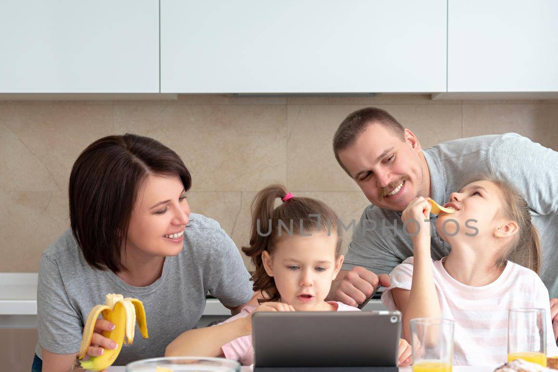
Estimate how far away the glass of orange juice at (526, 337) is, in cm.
112.9
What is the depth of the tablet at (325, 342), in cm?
109.5
